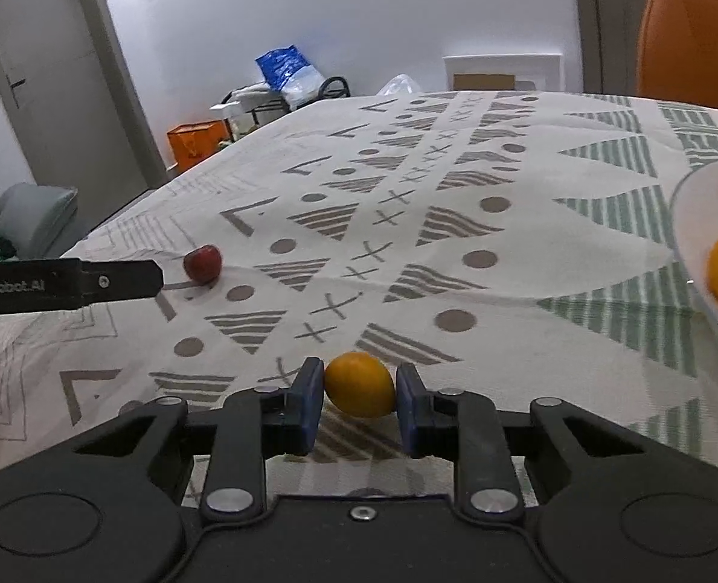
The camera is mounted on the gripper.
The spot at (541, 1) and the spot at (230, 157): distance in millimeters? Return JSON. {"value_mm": 1404}
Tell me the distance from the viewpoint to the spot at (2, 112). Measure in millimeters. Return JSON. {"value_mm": 1660}
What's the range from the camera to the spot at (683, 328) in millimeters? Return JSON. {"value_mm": 157}
